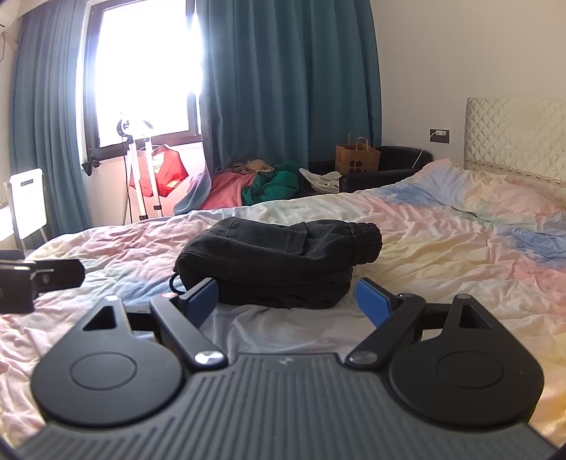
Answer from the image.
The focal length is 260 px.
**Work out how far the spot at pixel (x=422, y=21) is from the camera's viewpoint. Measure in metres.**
Roughly 1.25 m

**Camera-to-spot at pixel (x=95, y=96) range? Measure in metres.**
Roughly 1.48 m

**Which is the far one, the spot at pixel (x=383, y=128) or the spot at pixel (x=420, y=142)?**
The spot at pixel (x=383, y=128)

